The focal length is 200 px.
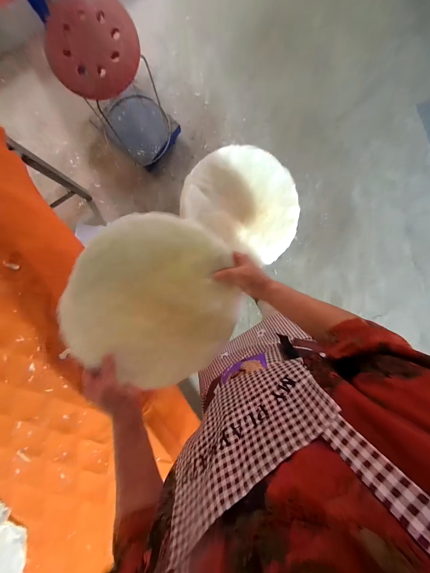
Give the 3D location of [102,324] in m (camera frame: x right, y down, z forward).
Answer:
(-0.239, 0.080, 0.424)

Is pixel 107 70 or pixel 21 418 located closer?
pixel 21 418

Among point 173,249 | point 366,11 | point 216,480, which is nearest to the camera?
point 216,480

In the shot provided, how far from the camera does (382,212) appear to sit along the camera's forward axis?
1225 mm

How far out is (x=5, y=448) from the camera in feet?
1.778

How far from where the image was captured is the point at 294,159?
3.785 feet

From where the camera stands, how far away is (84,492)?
22.15 inches

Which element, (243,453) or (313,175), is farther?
(313,175)

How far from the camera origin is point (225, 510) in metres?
0.183

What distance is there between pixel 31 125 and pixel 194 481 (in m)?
1.798

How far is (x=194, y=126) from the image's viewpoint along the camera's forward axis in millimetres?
1203

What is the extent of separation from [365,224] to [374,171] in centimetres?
29.5

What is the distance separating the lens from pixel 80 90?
0.711 meters

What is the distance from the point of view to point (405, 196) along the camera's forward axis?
1.297 meters

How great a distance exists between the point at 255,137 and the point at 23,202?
1.204 meters

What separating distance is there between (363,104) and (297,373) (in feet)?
5.262

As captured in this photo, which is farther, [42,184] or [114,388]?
[42,184]

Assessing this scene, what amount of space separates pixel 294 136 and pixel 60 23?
1053 mm

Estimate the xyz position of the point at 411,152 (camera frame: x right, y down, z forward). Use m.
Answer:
(1.208, -0.825, 1.233)

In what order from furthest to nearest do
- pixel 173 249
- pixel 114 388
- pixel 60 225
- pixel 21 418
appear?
pixel 60 225, pixel 21 418, pixel 173 249, pixel 114 388

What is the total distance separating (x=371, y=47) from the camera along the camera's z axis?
4.657 ft

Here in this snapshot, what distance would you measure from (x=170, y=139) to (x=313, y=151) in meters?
0.813

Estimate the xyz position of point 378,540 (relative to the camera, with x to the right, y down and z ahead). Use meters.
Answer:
(0.094, 0.146, 0.115)
